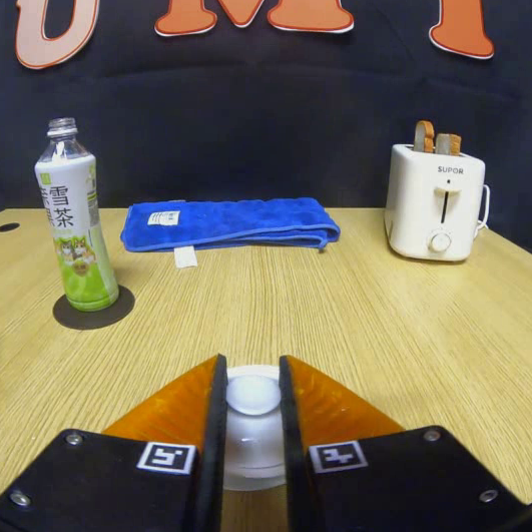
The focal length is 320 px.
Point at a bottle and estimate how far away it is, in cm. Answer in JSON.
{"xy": [65, 164], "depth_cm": 25.8}
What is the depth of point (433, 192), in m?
0.383
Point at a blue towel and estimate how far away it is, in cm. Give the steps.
Pixel: (288, 221)
Endpoints: (124, 226), (333, 222)
Apparent span = √((333 - 124)² + (226 - 222)²) = 209 px
Actual span ≈ 35.4 cm
Distance from the camera = focal length × actual span / apparent span = 320 × 35.4 / 209 = 54.2 cm
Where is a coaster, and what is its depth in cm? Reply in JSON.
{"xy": [78, 320], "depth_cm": 29.4}
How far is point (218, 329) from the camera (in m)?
0.290
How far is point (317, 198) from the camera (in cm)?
64.4
